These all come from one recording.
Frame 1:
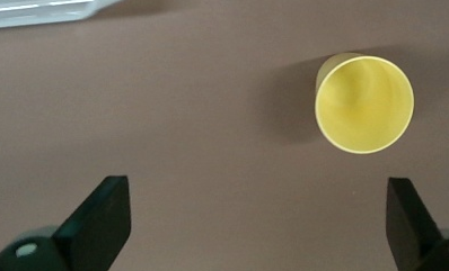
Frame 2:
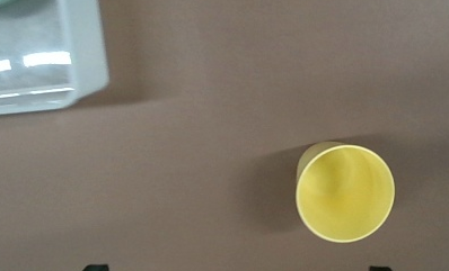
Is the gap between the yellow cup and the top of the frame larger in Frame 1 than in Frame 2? no
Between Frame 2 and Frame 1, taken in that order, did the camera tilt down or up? down
